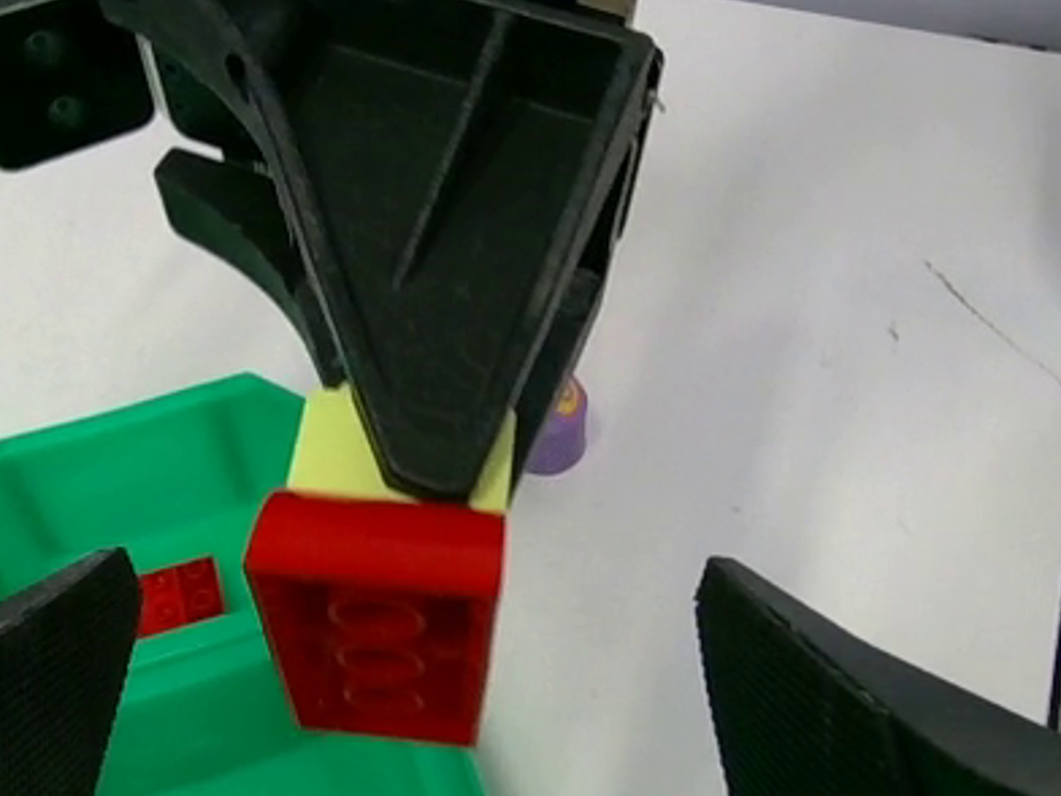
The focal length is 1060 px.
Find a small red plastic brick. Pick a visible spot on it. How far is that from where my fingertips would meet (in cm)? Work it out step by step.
Where the fingertips would meet: at (411, 577), depth ~ 14.9 cm
Small red plastic brick: at (377, 594), depth ~ 13.9 cm
Ahead = object depth - fingertip depth = 13.9 - 14.9 = -1.0 cm
Right of the fingertips ~ -0.4 cm
Down from the fingertips ~ 0.1 cm
Total distance = sqrt(ahead**2 + right**2 + down**2) = sqrt((-1.0)**2 + (-0.4)**2 + 0.1**2) = 1.1 cm
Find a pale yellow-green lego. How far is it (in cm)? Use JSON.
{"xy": [334, 464], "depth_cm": 15.2}
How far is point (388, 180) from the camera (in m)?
0.170
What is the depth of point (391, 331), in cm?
15.7
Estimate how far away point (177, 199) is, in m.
0.232
